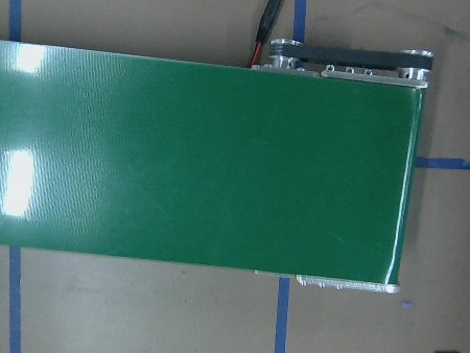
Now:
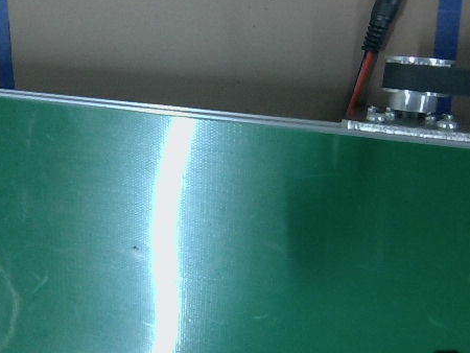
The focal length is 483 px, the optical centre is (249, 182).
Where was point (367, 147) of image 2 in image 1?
[266, 78]
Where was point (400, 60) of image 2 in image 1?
[278, 41]
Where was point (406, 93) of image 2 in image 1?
[281, 58]
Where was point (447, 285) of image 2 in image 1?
[306, 148]
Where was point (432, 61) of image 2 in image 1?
[293, 42]
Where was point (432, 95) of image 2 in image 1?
[293, 59]
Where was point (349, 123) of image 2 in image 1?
[257, 67]
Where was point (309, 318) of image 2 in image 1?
[237, 174]
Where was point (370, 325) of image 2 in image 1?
[269, 174]
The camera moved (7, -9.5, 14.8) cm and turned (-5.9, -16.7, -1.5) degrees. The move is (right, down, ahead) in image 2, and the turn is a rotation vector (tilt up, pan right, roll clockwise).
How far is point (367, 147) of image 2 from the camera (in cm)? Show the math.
In image 1: (266, 78)
Lens distortion: small
Without the rotation = (266, 78) rotated by (5.9, 16.7, 1.5) degrees = (419, 19)
Parallax in y = 19 - 147 = -128 px
Pixels from centre = 19 - 182 = -163 px
Depth = (focal length * move down - pixels from centre * move ahead) / parallax = (483 * (-9.5) - (-163) * 14.8) / (-128) = (-4588.5 - (-2412.4)) / (-128) = -2176.1 / (-128) = 17.0 cm
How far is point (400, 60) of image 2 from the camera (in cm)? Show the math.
In image 1: (278, 41)
Lens distortion: small
Without the rotation = (278, 41) rotated by (5.9, 16.7, 1.5) degrees = (435, -24)
Parallax in y = -24 - 60 = -84 px
Pixels from centre = -24 - 182 = -206 px
Depth = (focal length * move down - pixels from centre * move ahead) / parallax = (483 * (-9.5) - (-206) * 14.8) / (-84) = (-4588.5 - (-3048.8)) / (-84) = -1539.7 / (-84) = 18.3 cm
